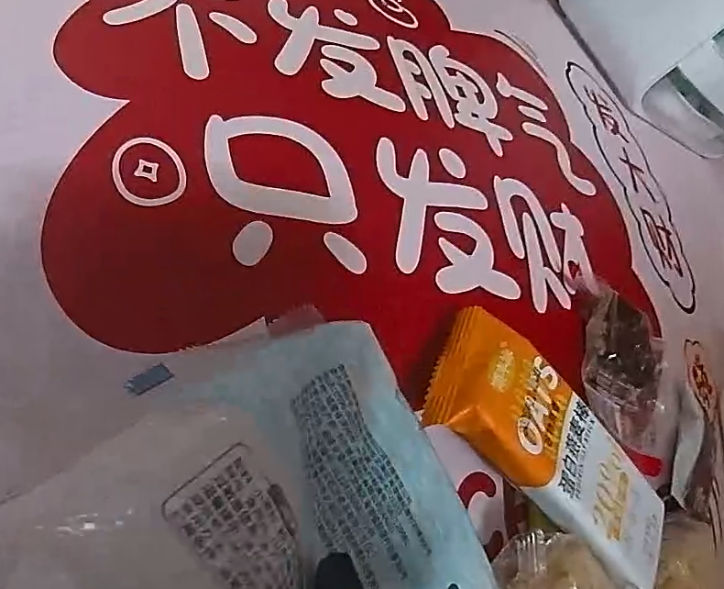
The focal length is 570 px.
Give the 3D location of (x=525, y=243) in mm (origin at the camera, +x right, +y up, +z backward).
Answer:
(80, 27, -268)

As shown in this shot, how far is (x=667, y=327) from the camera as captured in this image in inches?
12.84

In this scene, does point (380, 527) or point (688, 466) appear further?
point (688, 466)

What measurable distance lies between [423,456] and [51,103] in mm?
170

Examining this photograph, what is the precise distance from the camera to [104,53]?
7.68 inches

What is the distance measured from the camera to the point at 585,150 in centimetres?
36.1

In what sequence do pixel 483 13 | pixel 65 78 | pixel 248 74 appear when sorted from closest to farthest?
pixel 65 78, pixel 248 74, pixel 483 13

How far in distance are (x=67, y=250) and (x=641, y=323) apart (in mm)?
257

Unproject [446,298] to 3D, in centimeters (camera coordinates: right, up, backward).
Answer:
(3.3, -0.1, -22.1)

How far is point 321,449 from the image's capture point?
122 mm

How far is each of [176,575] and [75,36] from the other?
209mm

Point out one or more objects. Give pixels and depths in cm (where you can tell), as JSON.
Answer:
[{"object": "dark sweet", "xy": [625, 351], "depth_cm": 25.2}, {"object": "frosted white snack packet", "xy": [189, 571]}, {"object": "light blue packet", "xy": [372, 471], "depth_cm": 13.0}]

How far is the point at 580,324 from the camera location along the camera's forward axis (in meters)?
0.266

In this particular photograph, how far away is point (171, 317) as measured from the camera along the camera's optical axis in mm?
159

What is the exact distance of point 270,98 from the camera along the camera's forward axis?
224 mm

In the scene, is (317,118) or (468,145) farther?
(468,145)

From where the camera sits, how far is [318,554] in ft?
0.362

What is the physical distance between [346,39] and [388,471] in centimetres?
22.5
